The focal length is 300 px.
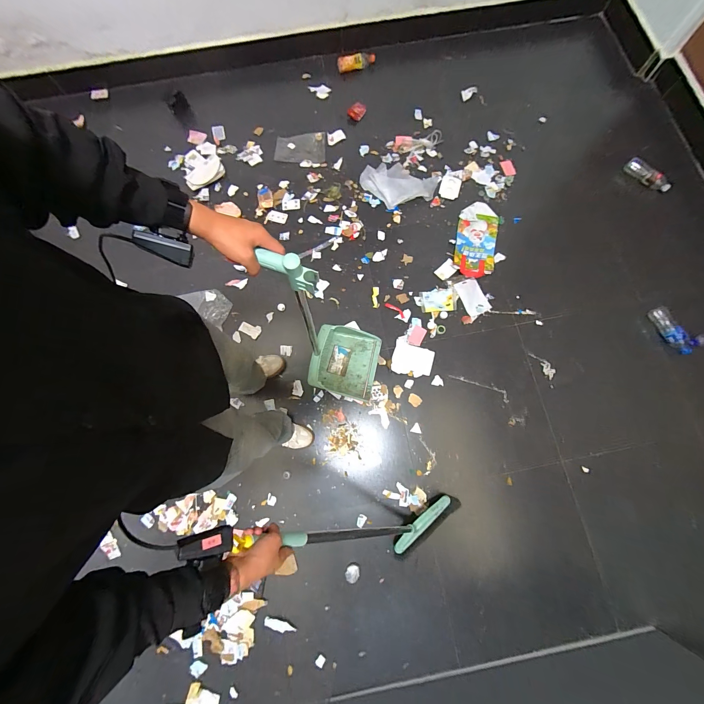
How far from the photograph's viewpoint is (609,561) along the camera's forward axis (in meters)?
1.191

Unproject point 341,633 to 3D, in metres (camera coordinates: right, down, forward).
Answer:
(-0.038, 1.021, 1.103)

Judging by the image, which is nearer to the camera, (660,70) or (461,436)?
(461,436)

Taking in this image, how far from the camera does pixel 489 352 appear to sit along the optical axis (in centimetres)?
133.6

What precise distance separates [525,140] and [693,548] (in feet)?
6.237

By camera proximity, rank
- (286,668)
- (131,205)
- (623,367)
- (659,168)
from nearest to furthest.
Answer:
(131,205) < (286,668) < (623,367) < (659,168)

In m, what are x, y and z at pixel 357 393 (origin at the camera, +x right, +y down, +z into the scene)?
(0.020, 0.158, 1.164)

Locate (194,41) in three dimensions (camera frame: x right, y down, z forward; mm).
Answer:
(-873, -1725, 1689)

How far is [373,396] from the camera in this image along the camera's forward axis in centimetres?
128.9

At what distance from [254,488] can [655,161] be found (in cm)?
242.2

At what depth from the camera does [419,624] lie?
1.075m

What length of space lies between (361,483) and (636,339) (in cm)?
135.2

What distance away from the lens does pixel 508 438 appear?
126.5 cm

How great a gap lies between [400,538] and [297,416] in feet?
1.976

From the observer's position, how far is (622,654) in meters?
1.062

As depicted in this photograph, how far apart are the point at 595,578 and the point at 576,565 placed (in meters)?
0.064

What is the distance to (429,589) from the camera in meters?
1.086

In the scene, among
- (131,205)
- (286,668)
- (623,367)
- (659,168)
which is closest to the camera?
(131,205)

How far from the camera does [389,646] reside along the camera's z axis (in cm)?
108.5

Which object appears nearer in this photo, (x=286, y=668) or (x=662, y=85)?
(x=286, y=668)

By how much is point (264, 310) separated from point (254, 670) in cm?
134.4

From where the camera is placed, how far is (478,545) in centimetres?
114.3

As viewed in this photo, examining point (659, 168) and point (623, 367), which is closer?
point (623, 367)
